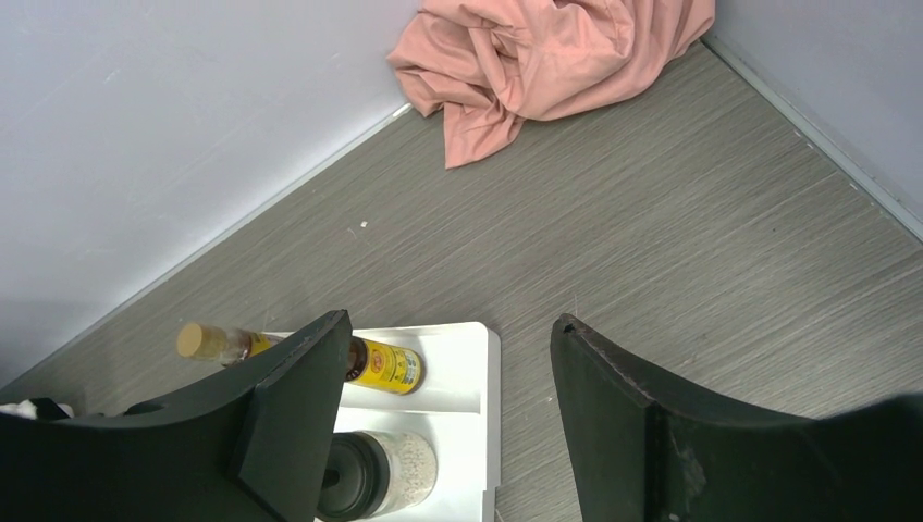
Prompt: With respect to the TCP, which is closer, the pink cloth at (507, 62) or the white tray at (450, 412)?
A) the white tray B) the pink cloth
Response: A)

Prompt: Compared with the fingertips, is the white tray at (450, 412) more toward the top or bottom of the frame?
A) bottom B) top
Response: A)

